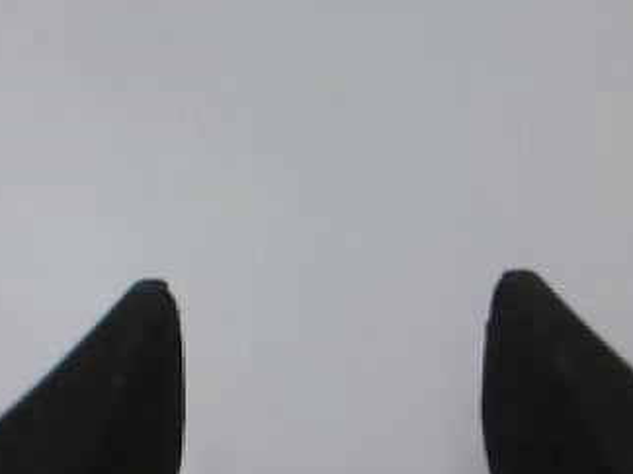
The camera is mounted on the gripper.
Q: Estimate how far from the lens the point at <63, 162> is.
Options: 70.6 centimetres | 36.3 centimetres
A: 36.3 centimetres
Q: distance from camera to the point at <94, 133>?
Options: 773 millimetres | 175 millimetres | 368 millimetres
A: 368 millimetres
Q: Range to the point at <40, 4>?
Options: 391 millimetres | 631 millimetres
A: 391 millimetres
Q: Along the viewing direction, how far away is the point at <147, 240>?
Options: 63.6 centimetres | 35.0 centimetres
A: 35.0 centimetres
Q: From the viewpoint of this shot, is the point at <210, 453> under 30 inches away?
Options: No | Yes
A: Yes
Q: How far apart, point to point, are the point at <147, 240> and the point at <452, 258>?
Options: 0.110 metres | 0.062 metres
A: 0.110 metres
